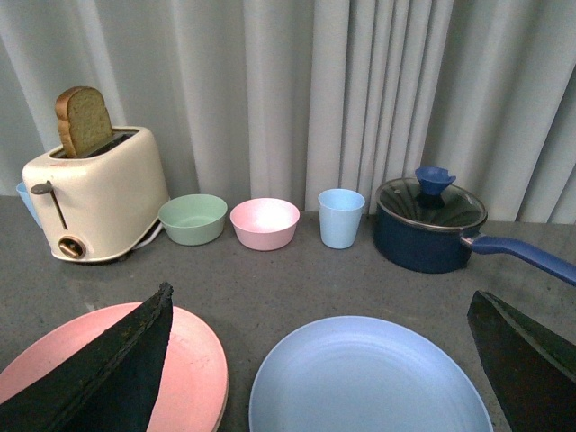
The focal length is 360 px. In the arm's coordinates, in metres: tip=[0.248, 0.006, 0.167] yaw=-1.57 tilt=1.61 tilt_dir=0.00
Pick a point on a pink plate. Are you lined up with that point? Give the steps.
Pink plate: pixel (191, 402)
Where the gripper would land if it went straight down: below the picture
Offset right in the picture ~ -0.111 m
Offset up in the picture ~ 0.150 m
Picture right, in the arm's axes = (cos(yaw), sin(yaw)) = (cos(-1.57), sin(-1.57)) = (0.001, -1.000)
Picture up, in the arm's axes = (-sin(yaw), cos(yaw)) = (1.000, 0.001)
Move = offset right * picture right + offset up * picture up = -0.111 * (0.001, -1.000) + 0.150 * (1.000, 0.001) = (0.150, 0.111) m
Goal = tip + move = (0.248, 0.006) + (0.150, 0.111) = (0.398, 0.117) m
Length of the move = sqrt(0.150**2 + 0.111**2) = 0.187 m
Lined up (within 0.02 m)? 0.187 >= 0.02, so no
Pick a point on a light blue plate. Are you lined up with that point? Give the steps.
Light blue plate: pixel (364, 373)
Where the gripper would land if it went straight down: below the picture
Offset right in the picture ~ 0.068 m
Offset up in the picture ~ 0.188 m
Picture right, in the arm's axes = (cos(yaw), sin(yaw)) = (cos(-1.57), sin(-1.57)) = (0.001, -1.000)
Picture up, in the arm's axes = (-sin(yaw), cos(yaw)) = (1.000, 0.001)
Move = offset right * picture right + offset up * picture up = 0.068 * (0.001, -1.000) + 0.188 * (1.000, 0.001) = (0.188, -0.068) m
Goal = tip + move = (0.248, 0.006) + (0.188, -0.068) = (0.436, -0.062) m
Length of the move = sqrt(0.188**2 + (-0.068)**2) = 0.200 m
Lined up (within 0.02 m)? 0.200 >= 0.02, so no
